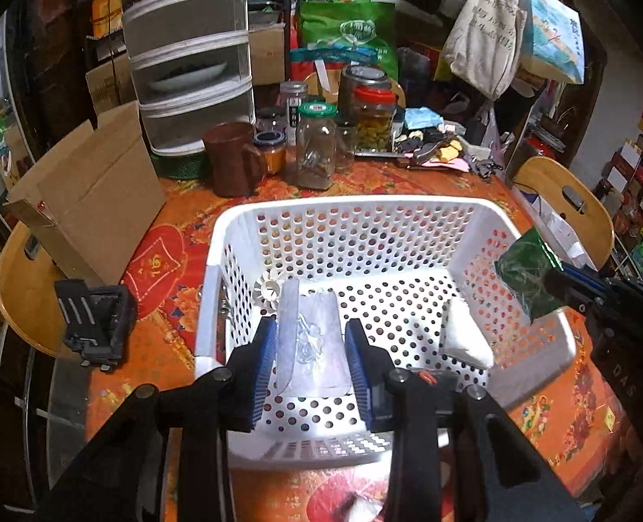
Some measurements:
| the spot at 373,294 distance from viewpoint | 12.2 inches |
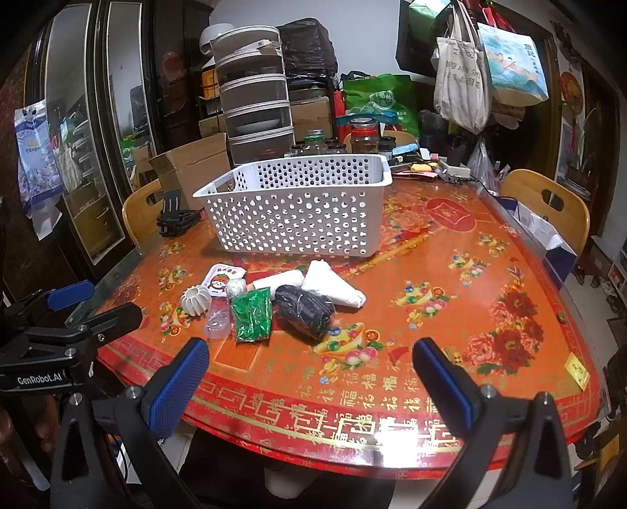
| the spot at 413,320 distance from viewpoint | 10.3 inches |
